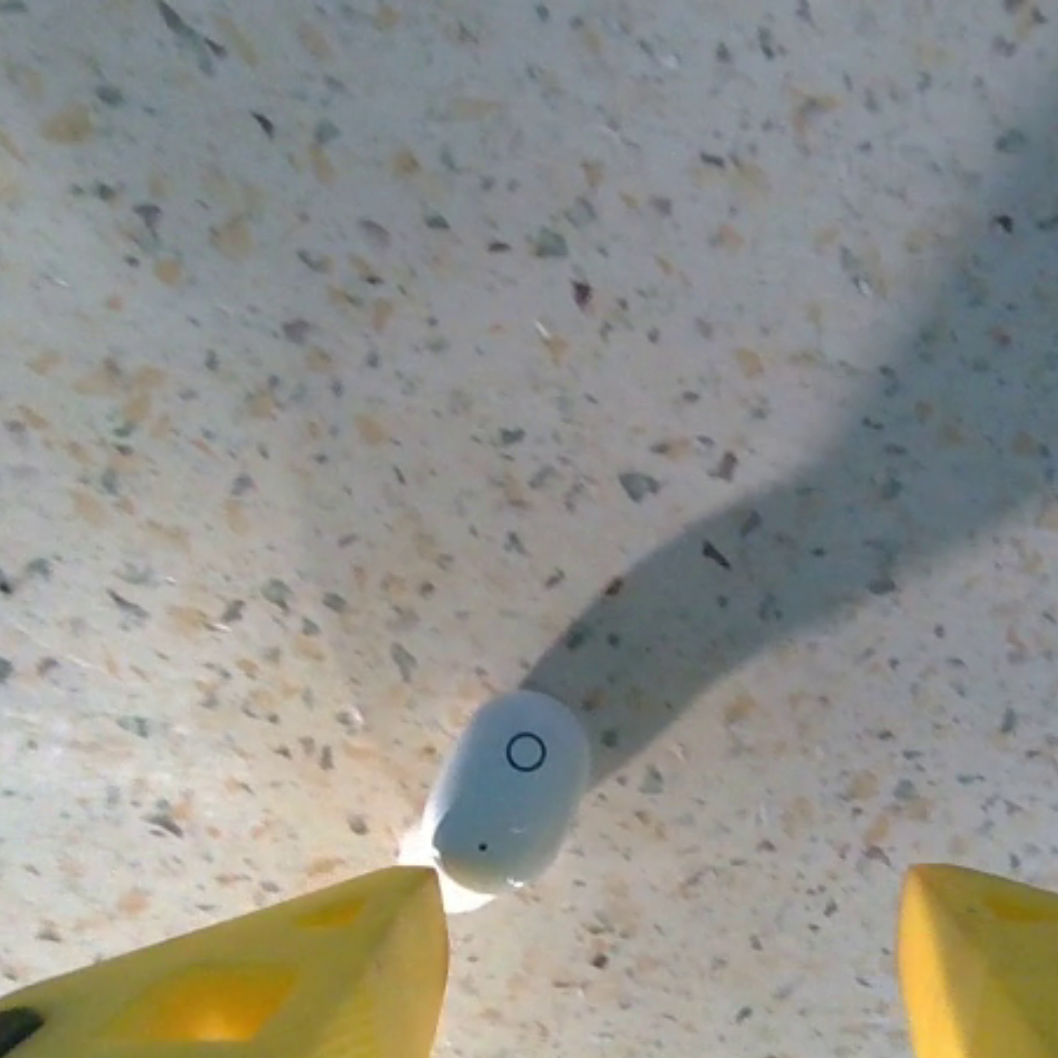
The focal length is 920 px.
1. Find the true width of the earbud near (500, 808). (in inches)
Somewhere near 0.6 inches.
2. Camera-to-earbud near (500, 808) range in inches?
The depth is 3.7 inches.
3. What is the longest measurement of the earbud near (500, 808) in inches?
0.8 inches.
